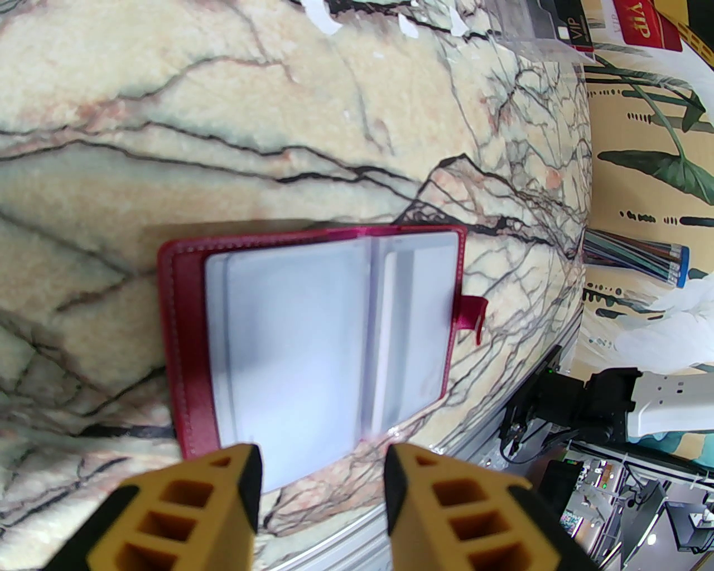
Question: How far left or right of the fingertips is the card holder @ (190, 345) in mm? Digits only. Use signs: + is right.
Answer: -32

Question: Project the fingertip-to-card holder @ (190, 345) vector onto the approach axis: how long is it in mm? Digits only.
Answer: 21

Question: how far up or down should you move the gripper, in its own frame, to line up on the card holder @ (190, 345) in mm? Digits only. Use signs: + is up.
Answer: 19

